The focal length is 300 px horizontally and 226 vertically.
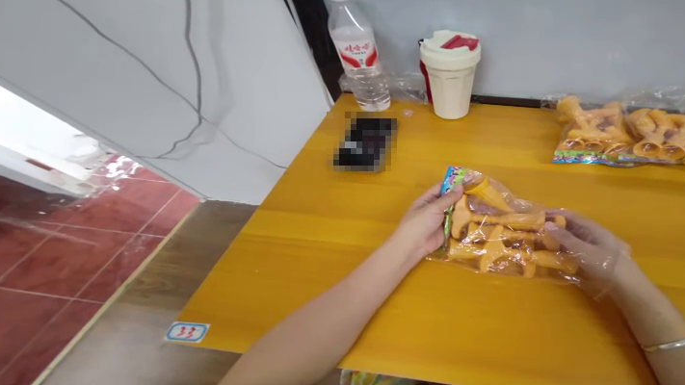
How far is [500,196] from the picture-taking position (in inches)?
13.32

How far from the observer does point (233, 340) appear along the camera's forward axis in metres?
0.396

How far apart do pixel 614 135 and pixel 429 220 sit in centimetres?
35.0

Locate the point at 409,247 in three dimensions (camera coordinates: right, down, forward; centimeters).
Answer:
(7.0, 8.0, 33.2)

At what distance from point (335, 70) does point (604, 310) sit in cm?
68.2

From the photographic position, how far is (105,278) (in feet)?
5.522

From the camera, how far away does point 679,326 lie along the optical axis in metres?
0.178

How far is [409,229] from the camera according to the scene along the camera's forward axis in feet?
1.103

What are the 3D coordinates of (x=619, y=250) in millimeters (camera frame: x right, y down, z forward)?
(266, 72, 226)

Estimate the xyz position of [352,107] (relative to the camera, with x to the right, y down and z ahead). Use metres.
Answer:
(0.023, -0.208, 0.627)

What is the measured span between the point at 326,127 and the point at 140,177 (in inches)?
70.20

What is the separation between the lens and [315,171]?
1.702ft

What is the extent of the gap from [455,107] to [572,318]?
461 mm

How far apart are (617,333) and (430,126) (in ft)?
1.640

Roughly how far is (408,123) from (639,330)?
52.3 centimetres

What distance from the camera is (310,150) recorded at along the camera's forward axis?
569mm

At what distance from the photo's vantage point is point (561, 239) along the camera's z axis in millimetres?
270

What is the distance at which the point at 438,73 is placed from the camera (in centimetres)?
47.0
